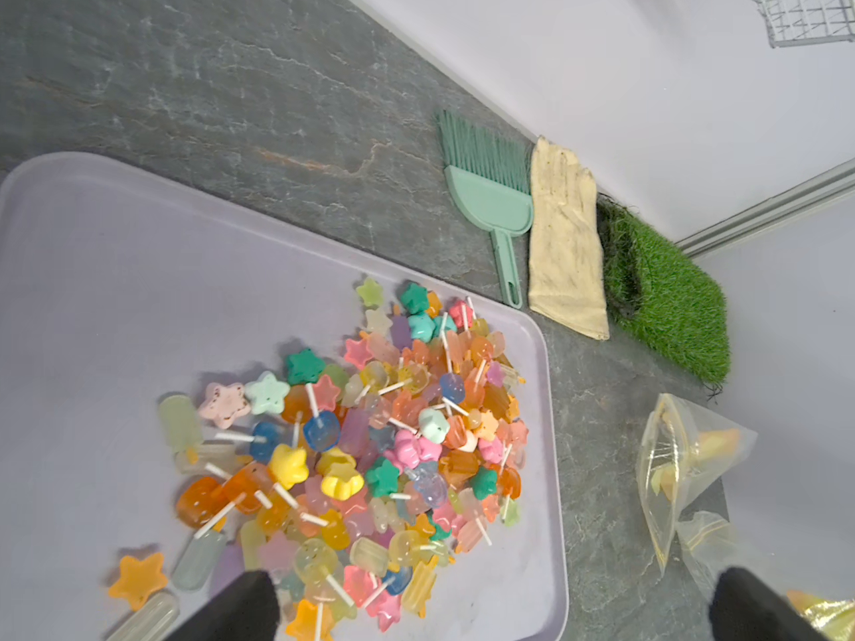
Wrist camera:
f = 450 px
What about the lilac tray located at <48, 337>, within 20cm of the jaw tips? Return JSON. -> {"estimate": false}
